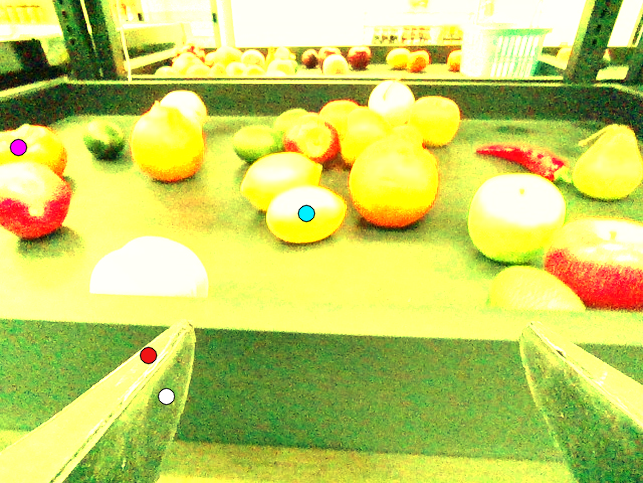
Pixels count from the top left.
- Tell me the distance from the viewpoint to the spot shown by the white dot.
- 3 inches
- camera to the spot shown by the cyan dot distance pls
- 16 inches
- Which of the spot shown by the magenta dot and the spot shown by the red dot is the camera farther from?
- the spot shown by the magenta dot
